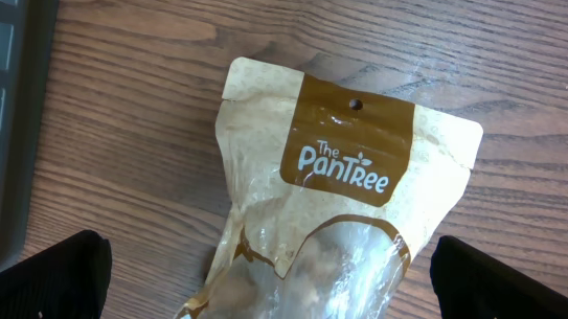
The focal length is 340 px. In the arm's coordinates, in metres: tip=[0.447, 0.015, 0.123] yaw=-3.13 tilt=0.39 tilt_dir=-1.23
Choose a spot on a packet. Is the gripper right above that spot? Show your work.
Packet: at (347, 160)
Where the gripper would land: (287, 179)
Error right in the image ~ 0.032 m
Error up in the image ~ 0.011 m
Image right, in the arm's axes = (cos(yaw), sin(yaw)) = (cos(-3.13), sin(-3.13)) = (-1.000, -0.012)
Image up, in the arm's axes = (-sin(yaw), cos(yaw)) = (0.012, -1.000)
Move = error right * image right + error up * image up = 0.032 * (-1.000, -0.012) + 0.011 * (0.012, -1.000) = (-0.032, -0.011) m
Target = tip + move = (0.447, 0.015) + (-0.032, -0.011) = (0.415, 0.004) m
Length of the move = sqrt((-0.032)**2 + (-0.011)**2) = 0.034 m
Lined up (within 0.02 m)? 0.034 >= 0.02, so no
